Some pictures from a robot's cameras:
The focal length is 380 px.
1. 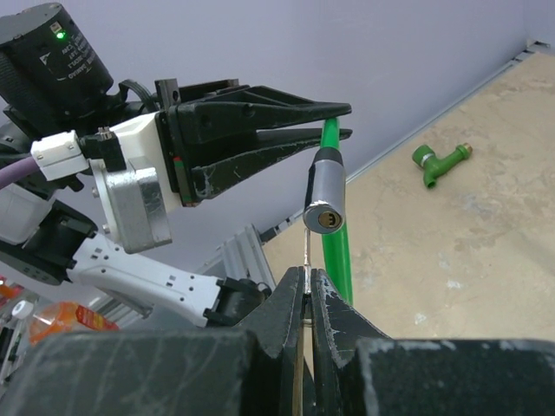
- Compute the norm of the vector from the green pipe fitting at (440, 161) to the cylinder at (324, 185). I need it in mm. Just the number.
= 528
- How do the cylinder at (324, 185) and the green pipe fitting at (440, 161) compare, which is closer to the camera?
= cylinder
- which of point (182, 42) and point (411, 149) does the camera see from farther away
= point (411, 149)
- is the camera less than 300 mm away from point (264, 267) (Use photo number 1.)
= nope
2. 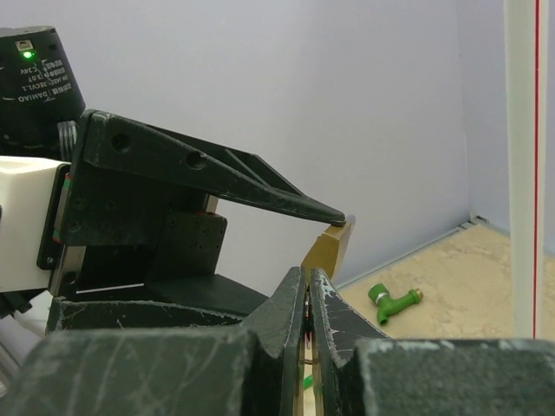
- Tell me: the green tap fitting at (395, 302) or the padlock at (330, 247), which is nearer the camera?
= padlock
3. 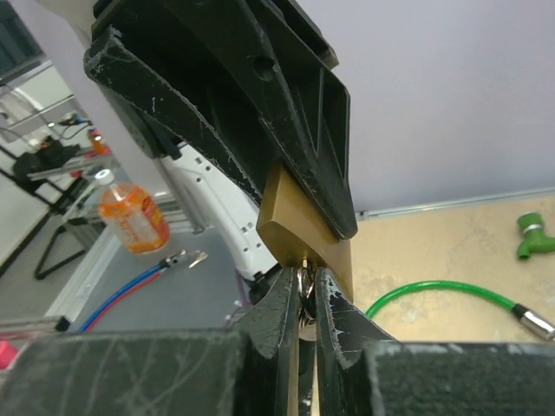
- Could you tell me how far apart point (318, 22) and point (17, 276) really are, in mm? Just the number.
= 2720
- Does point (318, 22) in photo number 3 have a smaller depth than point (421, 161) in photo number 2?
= yep
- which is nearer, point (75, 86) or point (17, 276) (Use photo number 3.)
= point (75, 86)
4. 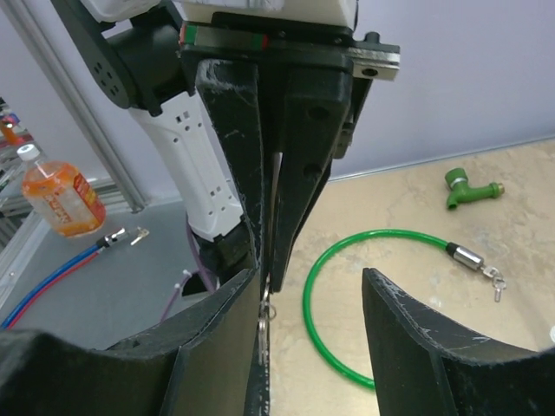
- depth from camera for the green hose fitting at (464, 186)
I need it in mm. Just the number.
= 645
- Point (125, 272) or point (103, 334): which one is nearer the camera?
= point (103, 334)
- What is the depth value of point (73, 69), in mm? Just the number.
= 693
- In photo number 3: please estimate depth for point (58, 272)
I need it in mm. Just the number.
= 2446
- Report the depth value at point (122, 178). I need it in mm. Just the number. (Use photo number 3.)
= 1049
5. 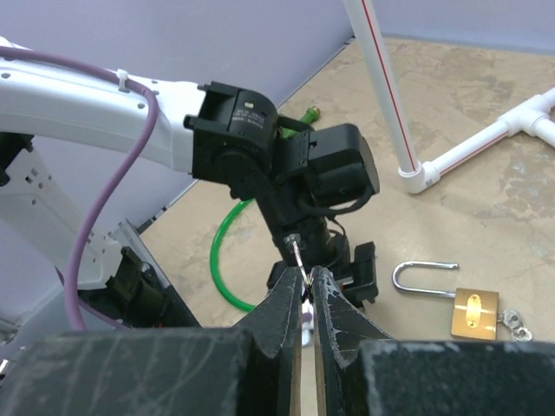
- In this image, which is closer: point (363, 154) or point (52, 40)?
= point (363, 154)
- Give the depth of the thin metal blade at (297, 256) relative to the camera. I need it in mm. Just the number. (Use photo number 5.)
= 360
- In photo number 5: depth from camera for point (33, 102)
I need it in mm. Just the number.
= 299
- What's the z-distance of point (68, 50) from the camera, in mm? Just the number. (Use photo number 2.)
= 609
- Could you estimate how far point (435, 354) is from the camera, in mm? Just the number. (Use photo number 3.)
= 31
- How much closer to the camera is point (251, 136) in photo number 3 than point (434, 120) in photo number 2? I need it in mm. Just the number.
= 655
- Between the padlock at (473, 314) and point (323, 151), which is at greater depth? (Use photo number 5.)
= padlock at (473, 314)
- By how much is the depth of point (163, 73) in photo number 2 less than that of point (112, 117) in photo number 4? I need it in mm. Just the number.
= 104
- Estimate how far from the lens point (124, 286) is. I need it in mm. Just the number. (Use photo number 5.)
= 534
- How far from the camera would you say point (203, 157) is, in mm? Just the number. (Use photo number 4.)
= 460
